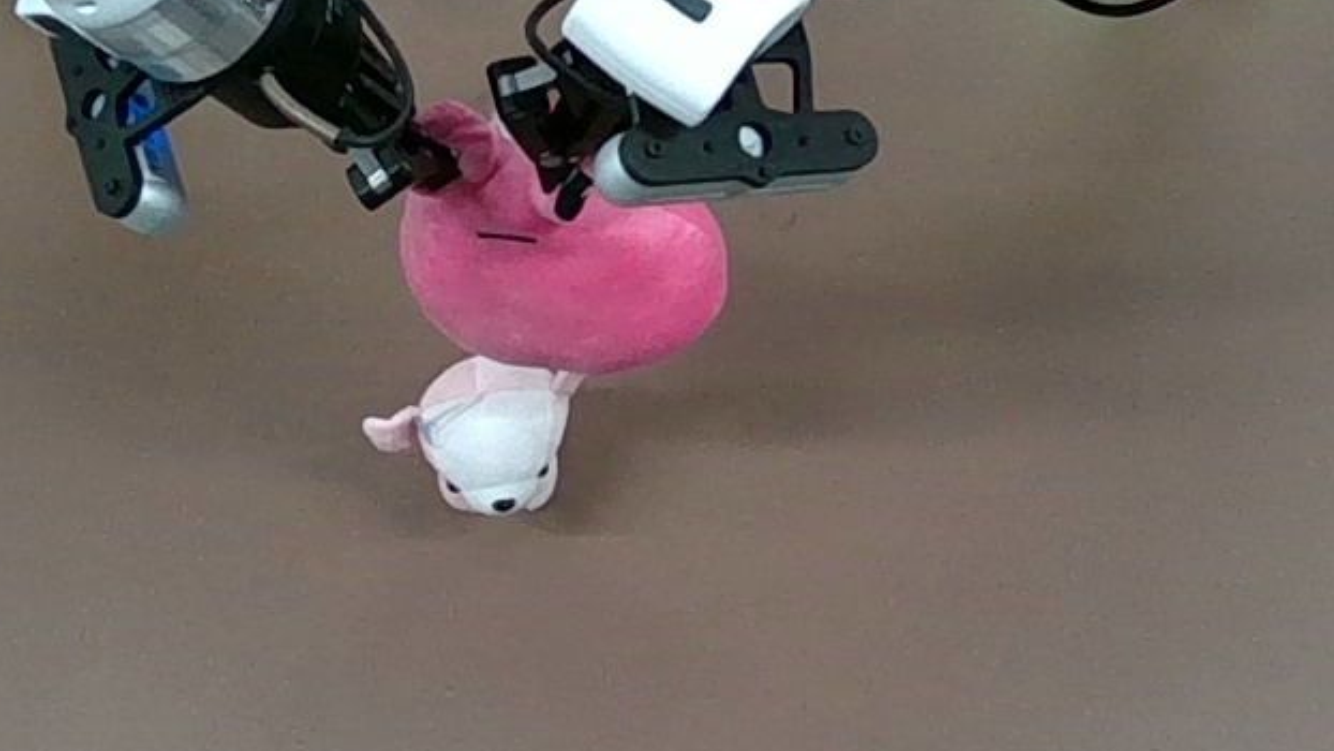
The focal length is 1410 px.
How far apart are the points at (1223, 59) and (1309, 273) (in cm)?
21.4
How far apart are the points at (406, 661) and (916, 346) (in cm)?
47.9
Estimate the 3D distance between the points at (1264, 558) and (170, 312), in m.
0.896
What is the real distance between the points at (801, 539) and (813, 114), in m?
0.571
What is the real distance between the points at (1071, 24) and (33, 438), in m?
0.957
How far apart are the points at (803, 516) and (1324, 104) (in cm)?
59.7
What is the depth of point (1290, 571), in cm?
108.4
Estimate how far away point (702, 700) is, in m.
1.058
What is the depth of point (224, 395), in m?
1.152
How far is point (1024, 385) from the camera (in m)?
1.140
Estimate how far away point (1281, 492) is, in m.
1.099
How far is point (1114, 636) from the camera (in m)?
1.067
